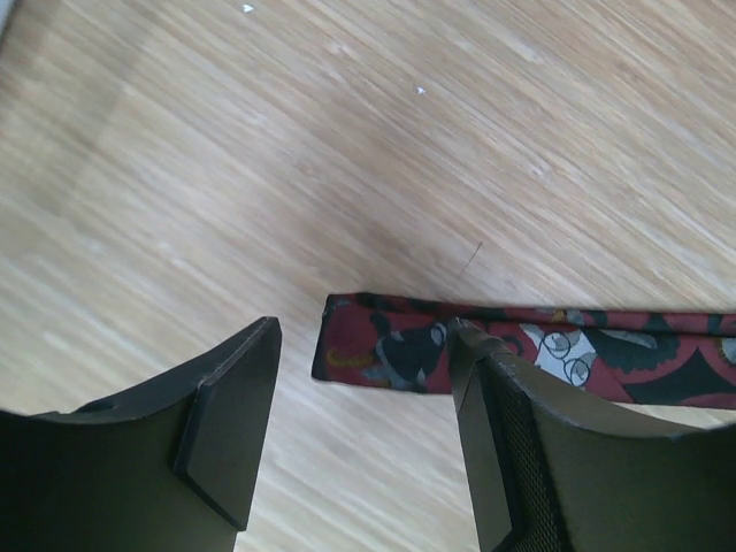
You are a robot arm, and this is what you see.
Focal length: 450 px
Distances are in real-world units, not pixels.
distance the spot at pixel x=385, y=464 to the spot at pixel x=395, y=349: 7 cm.
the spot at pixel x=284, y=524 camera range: 22 cm.
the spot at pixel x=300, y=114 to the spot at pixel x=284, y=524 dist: 20 cm.
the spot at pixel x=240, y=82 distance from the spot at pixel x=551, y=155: 14 cm.
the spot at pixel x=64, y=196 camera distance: 20 cm.
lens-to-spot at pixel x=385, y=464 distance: 22 cm.
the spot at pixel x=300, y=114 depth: 20 cm.
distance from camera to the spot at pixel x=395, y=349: 19 cm.
